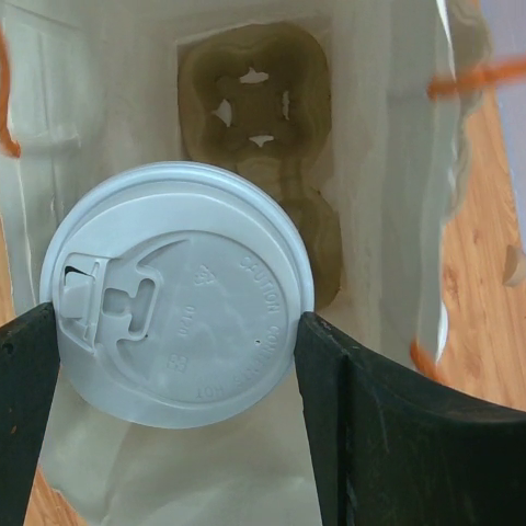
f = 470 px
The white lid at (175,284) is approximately 3.0 in in width.
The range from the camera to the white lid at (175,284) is 5.5 in.
